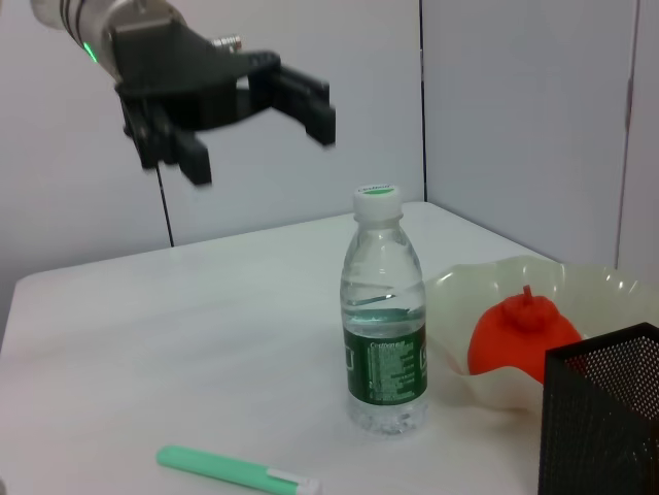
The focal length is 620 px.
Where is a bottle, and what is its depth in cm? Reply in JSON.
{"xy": [383, 321], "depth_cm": 41.7}
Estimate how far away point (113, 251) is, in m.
0.86
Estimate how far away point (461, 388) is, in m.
0.50
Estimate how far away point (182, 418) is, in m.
0.49
